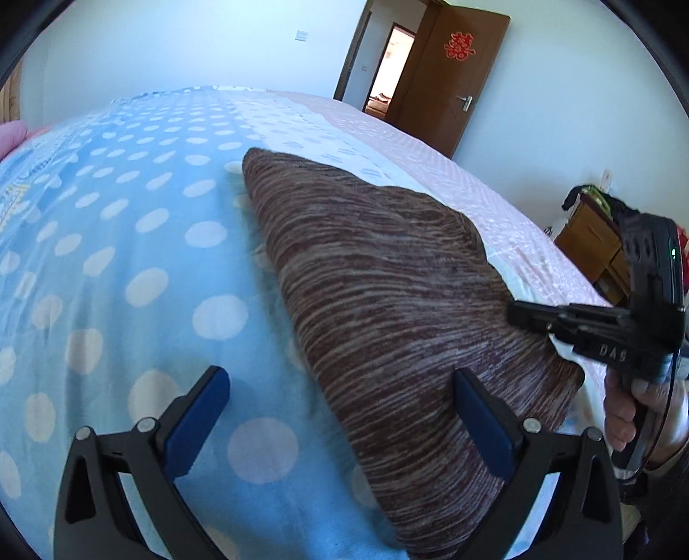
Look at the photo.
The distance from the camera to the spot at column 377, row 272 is 13 centimeters.
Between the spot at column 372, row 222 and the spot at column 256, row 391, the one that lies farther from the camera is the spot at column 372, row 222.
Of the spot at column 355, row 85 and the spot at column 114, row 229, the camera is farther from the spot at column 355, row 85.
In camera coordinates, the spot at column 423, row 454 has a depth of 8 centimeters.
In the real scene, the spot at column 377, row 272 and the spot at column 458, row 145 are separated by 238 centimeters, point to point.
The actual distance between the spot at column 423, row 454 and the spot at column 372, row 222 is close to 13 centimeters.
